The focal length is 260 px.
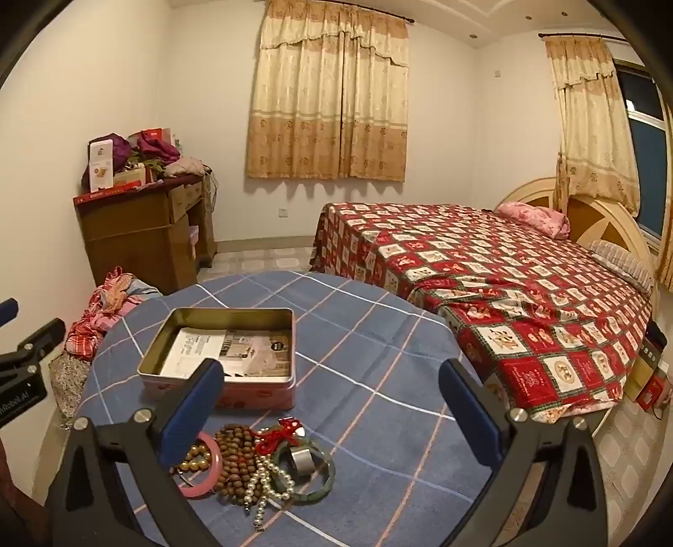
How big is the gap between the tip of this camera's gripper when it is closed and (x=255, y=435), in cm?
16.6

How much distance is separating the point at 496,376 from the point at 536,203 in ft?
7.629

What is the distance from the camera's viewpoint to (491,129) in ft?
6.766

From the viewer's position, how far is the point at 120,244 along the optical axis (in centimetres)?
101.2

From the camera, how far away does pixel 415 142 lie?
2.286 metres

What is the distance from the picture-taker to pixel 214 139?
6.107 ft

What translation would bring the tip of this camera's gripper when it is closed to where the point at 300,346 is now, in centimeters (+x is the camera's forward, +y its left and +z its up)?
(25.8, 4.4, -5.4)

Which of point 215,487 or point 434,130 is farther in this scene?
point 434,130

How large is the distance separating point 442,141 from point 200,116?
8.131ft

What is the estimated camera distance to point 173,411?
6.5 centimetres

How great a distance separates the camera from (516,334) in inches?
15.63

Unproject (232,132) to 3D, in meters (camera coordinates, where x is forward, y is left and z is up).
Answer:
(1.877, 0.848, 1.366)

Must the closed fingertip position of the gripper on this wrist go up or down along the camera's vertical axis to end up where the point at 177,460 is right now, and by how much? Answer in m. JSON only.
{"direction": "down", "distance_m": 0.020}

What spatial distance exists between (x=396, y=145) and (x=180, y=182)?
1989 millimetres

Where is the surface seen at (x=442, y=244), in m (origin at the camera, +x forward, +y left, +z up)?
(0.839, -0.401, 0.149)

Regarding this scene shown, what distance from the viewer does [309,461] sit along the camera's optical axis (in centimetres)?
19.8

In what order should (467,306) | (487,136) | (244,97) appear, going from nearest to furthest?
(467,306) → (244,97) → (487,136)

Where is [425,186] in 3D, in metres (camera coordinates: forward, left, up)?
(2.550, -1.070, 1.111)

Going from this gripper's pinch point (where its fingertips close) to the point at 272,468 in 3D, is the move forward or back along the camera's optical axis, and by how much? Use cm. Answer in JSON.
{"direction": "forward", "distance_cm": 5.8}

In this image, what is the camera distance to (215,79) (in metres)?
1.570

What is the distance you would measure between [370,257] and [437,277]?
1.143ft

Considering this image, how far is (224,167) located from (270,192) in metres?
0.502

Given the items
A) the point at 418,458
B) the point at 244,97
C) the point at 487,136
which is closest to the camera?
the point at 418,458

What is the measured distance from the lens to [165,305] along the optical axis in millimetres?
436

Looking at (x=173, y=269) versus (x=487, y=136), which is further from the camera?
(x=487, y=136)

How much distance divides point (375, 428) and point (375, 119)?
252.5 cm

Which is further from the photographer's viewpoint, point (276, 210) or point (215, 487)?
point (276, 210)
